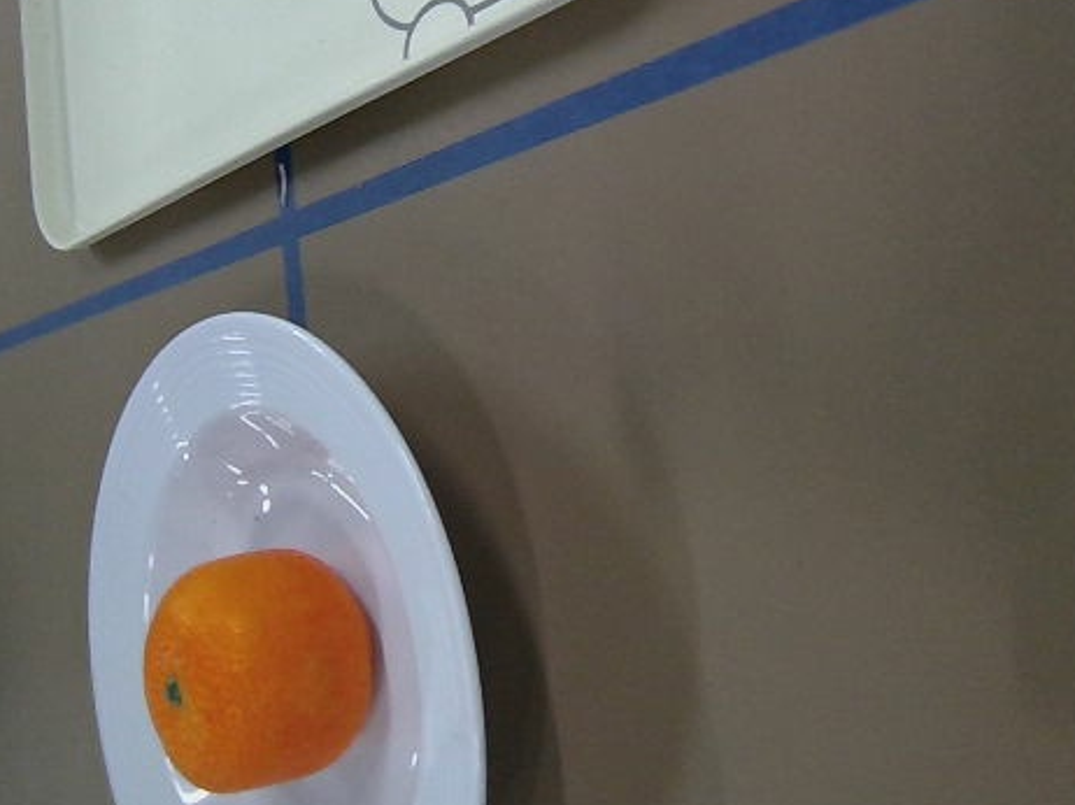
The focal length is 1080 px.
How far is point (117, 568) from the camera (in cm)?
39.8
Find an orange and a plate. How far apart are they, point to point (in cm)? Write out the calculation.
Orange: at (259, 652), depth ≈ 29.7 cm
Plate: at (254, 443), depth ≈ 35.4 cm
Gap in the image plane ≈ 5.5 cm
Depth gap = 35.4 - 29.7 = 5.7 cm
Distance = √(gap in the image plane² + depth gap²) = √(5.5² + 5.7²) = 7.9 cm
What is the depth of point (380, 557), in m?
0.325
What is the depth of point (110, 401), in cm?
48.0
